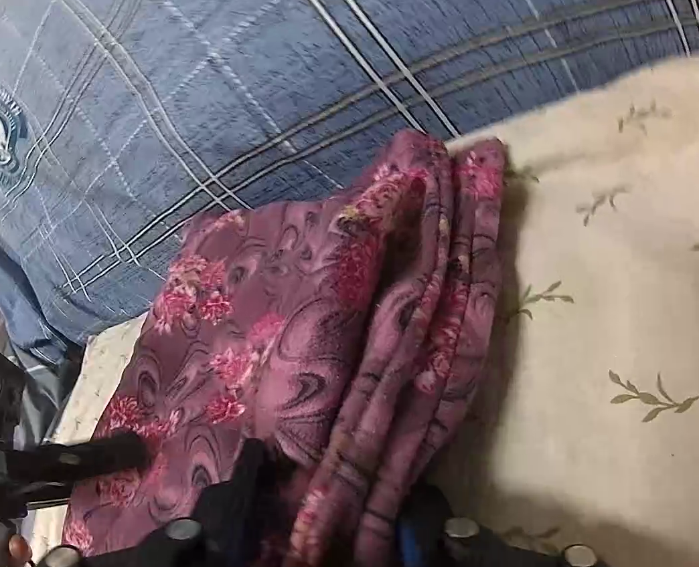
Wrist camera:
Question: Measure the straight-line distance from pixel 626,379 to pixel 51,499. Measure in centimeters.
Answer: 21.7

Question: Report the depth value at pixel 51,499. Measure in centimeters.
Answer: 12.7

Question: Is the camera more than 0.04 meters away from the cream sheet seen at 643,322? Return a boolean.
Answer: True

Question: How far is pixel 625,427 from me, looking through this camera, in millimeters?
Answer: 78

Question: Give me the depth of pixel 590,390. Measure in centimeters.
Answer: 9.0

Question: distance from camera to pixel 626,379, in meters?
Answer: 0.084

